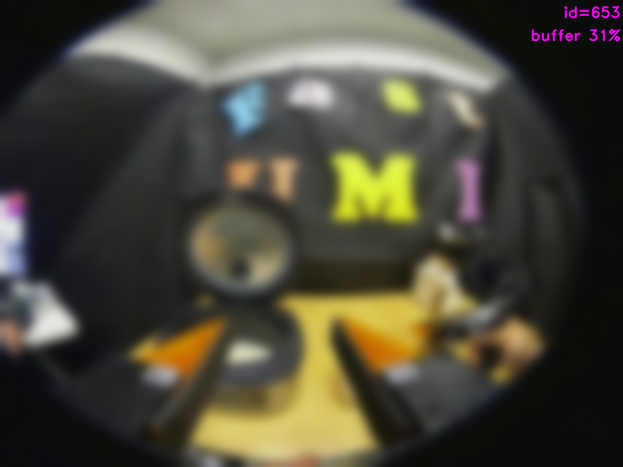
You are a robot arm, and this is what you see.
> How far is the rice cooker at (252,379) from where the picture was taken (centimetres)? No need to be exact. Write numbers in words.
sixteen centimetres
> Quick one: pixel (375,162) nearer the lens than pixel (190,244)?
no
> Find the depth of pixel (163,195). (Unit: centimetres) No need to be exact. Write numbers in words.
seventy-five centimetres
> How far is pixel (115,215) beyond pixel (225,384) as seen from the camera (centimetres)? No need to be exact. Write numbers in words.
thirty-nine centimetres
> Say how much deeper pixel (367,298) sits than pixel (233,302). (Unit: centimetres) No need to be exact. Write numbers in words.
forty-one centimetres
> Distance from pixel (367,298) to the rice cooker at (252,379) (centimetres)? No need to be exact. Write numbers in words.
sixty-six centimetres
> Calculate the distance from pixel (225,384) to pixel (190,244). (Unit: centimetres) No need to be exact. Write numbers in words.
twenty-five centimetres
